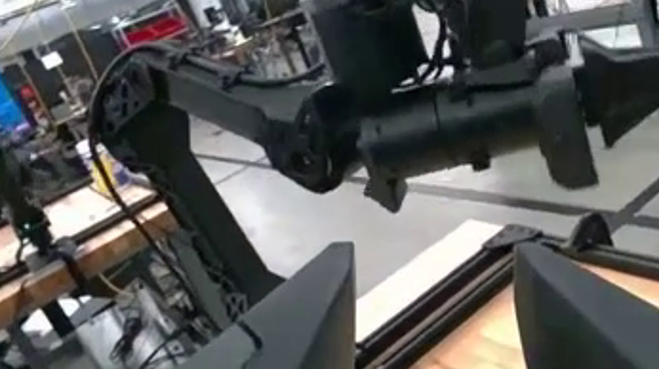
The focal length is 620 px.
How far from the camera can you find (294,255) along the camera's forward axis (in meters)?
3.287

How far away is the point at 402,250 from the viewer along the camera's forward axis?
288.1 cm

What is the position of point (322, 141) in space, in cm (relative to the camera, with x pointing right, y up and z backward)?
(-0.3, 2.8, -40.1)

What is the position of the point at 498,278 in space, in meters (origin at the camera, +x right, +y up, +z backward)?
(0.217, -0.120, -0.778)

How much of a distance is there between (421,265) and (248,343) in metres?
0.863

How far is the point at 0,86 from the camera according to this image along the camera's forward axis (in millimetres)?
2997

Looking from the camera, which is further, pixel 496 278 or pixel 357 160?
pixel 496 278

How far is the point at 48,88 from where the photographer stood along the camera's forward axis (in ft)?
16.262

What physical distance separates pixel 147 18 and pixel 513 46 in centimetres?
532.6

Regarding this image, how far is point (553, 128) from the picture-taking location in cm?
29.3

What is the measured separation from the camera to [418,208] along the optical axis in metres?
3.233

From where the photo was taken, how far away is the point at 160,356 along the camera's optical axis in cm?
242.9

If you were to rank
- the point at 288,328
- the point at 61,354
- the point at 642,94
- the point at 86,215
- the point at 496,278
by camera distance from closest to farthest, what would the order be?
1. the point at 288,328
2. the point at 642,94
3. the point at 496,278
4. the point at 86,215
5. the point at 61,354

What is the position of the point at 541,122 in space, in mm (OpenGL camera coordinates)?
(105, 30, -296)

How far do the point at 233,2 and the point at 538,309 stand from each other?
5.687 m

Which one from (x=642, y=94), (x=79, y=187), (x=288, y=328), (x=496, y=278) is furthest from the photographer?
(x=79, y=187)

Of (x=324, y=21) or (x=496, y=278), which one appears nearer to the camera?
(x=324, y=21)

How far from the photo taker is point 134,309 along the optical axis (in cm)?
296.3

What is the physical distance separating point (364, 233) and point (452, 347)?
2.484 metres

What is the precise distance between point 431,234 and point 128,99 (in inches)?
95.99

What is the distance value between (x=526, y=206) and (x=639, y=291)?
216.4cm

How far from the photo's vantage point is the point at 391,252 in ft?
9.527
